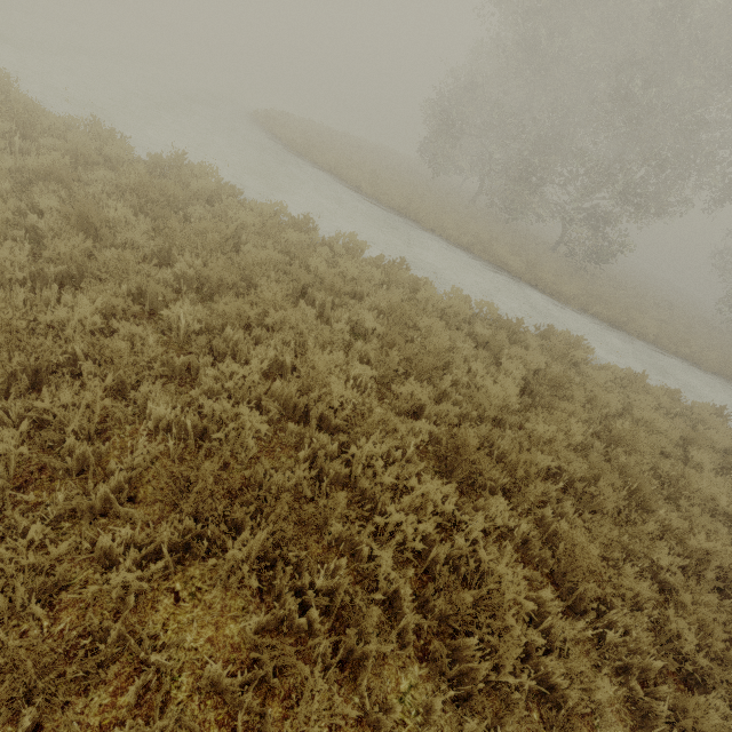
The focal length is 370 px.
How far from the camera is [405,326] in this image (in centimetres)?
679

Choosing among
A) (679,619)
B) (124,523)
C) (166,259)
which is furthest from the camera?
(166,259)

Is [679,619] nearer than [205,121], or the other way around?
[679,619]

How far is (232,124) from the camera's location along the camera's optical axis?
1836 centimetres

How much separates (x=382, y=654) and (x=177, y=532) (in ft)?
6.09

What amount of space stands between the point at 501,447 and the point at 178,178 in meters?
8.59

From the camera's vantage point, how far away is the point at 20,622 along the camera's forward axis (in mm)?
2254

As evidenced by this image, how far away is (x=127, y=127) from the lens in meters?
11.6

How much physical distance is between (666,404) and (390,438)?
8.63 meters

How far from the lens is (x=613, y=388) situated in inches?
338

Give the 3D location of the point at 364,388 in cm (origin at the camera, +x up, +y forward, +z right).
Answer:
(-33, 534, -3)

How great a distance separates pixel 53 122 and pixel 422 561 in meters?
10.4

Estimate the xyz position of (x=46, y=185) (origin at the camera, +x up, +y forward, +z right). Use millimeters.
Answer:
(2801, 5691, -4971)

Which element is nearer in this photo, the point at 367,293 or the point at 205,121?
the point at 367,293

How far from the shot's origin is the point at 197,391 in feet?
13.0

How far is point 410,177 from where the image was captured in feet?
84.2

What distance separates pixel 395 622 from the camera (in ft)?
10.2

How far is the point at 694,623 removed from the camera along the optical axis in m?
3.71

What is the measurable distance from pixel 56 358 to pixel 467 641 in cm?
427

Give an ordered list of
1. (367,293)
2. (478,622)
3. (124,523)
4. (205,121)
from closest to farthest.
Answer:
(124,523) < (478,622) < (367,293) < (205,121)

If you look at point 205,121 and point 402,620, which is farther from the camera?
point 205,121

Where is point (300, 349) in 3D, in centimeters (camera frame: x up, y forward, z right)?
(25, 542, -97)
